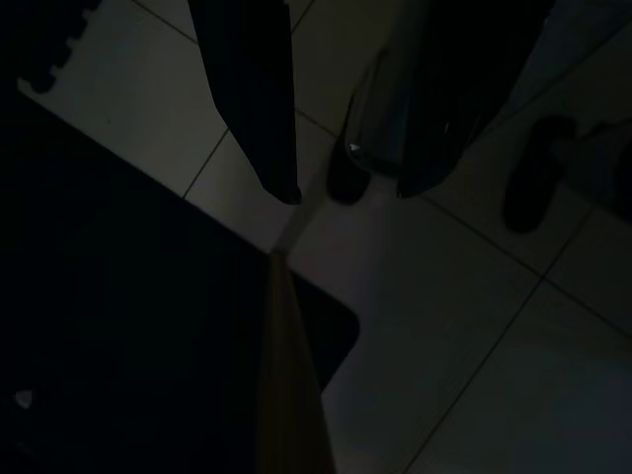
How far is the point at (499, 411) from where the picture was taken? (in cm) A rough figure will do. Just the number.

65

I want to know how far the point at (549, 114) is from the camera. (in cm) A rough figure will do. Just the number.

58

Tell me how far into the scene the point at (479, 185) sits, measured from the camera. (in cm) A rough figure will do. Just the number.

60

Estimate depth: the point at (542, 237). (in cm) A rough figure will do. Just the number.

61

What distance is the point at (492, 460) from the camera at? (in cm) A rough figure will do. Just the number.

66

